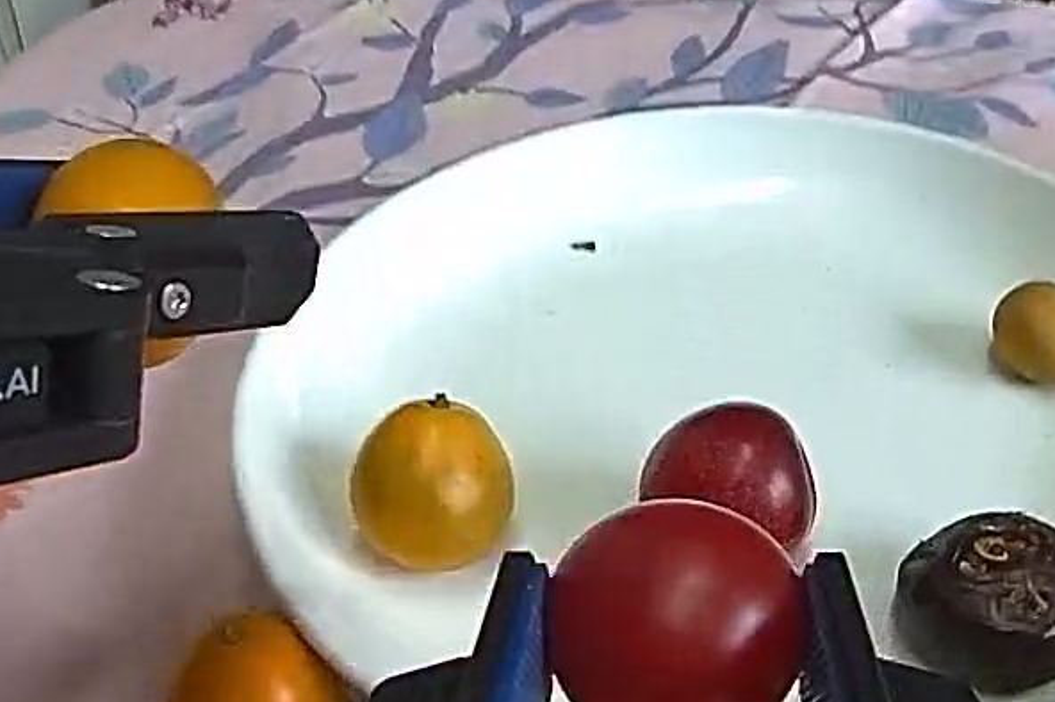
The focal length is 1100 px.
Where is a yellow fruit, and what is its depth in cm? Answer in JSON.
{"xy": [426, 474], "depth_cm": 23.2}
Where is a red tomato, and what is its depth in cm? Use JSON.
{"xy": [674, 619], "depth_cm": 11.2}
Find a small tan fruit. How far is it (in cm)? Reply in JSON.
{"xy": [1041, 337], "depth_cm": 28.8}
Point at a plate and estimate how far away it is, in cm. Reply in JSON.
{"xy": [585, 280], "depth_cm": 34.6}
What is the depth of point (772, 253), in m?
0.352
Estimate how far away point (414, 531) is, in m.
0.233
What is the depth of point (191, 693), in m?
0.190
